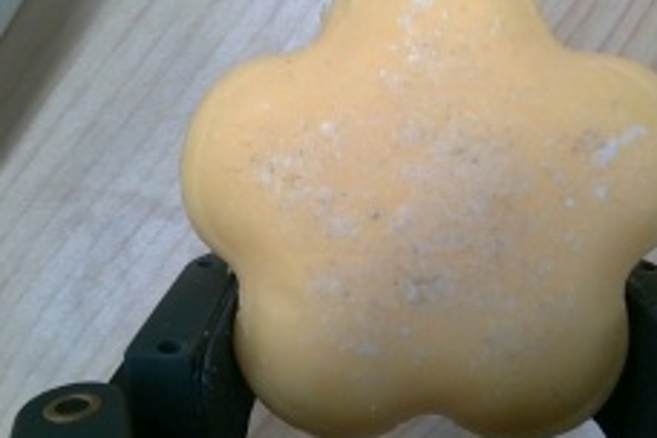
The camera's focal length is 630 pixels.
width of the orange flower-shaped soap less than 3 cm? -> no
Would the orange flower-shaped soap need to be nudged right or left to be horizontally centred in the image? -> left
